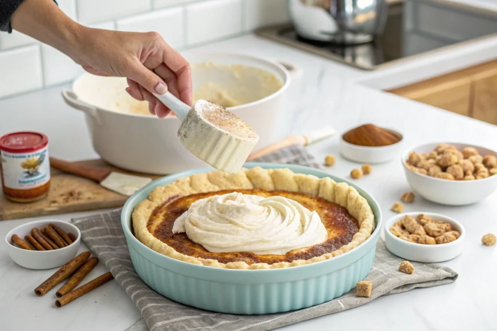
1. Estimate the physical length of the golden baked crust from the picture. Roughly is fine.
0.27 m.
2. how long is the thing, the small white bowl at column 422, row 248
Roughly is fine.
0.08 m.
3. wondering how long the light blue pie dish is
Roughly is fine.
0.24 m.
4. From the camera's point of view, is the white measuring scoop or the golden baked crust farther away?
The golden baked crust.
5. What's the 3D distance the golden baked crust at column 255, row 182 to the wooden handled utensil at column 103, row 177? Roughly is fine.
0.21 m.
